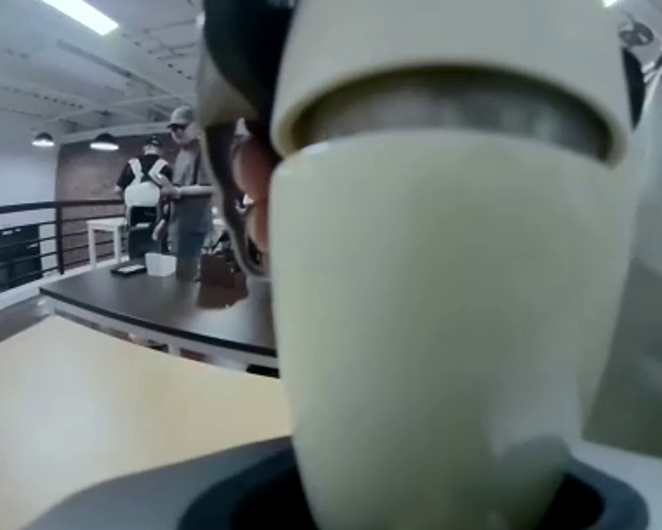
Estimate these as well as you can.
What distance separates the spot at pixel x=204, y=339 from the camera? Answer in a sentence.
The distance between the camera and the spot at pixel x=204, y=339 comes out to 0.672 m.
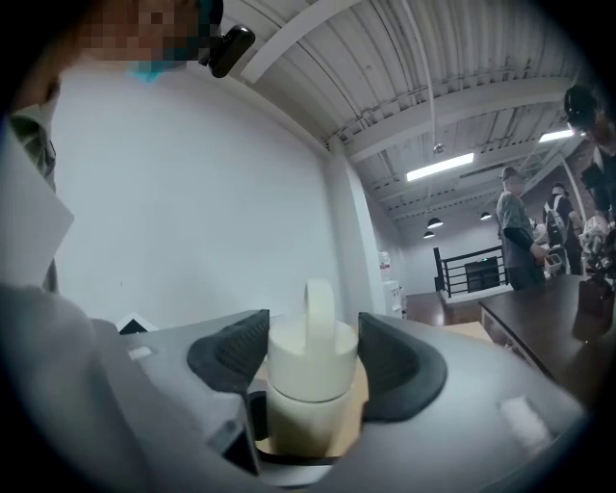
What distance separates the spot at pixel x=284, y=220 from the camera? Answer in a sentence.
The distance between the camera and the spot at pixel x=284, y=220 comes out to 0.959 m.
